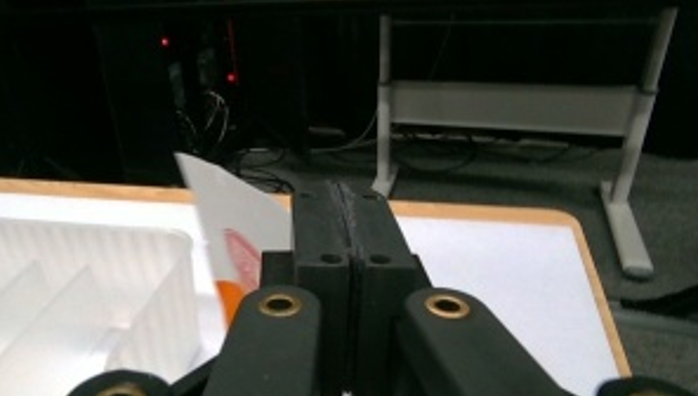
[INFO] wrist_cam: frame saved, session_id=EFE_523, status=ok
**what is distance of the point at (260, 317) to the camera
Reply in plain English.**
In camera coordinates, the point at (260, 317) has a depth of 3 in.

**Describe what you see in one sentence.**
My black gripper is in front of a white tabletop with a wood-coloured edge, with a see-through divided container and a white piece with a red mark to the left, and a grey metal frame and cables in the dark background.

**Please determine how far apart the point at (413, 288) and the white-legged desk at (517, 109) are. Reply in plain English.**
The 3D distance between the point at (413, 288) and the white-legged desk at (517, 109) comes to 67 in.

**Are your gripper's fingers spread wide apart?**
No, they are closed together.

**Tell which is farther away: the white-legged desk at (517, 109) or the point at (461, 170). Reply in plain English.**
In terms of distance to the camera, between the white-legged desk at (517, 109) and the point at (461, 170) the larger belongs to the point at (461, 170).

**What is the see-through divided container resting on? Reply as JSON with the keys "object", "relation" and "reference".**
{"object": "see-through divided container", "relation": "on", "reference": "white tabletop"}

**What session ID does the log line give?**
EFE_523

